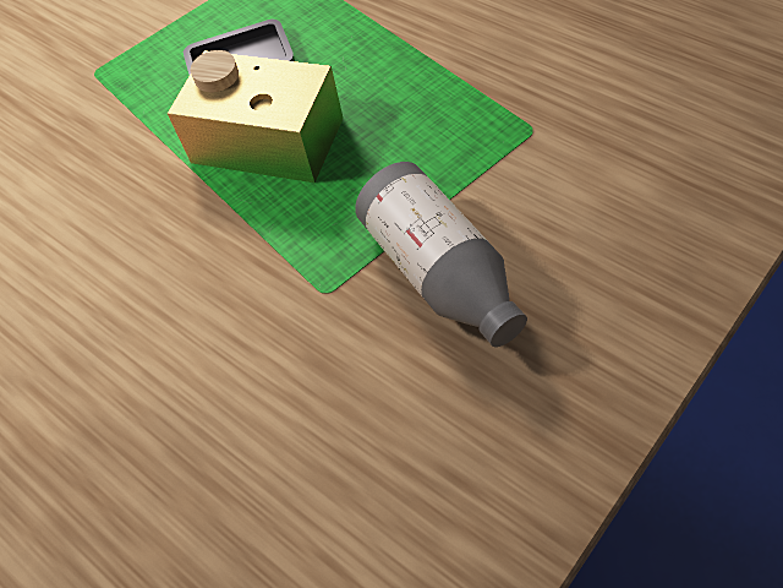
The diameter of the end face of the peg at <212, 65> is 1.5 inches.
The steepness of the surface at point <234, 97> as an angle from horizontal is 0°.
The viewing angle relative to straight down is 33°.
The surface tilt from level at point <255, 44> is 2°.
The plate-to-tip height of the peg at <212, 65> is 0.4 inches.
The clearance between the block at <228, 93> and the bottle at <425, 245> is 2.8 inches.
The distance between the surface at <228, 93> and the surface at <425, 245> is 8.8 inches.
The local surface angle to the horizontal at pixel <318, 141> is 90°.
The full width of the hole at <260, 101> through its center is 0.7 inches.
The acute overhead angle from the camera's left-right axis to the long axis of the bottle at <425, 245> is 57°.
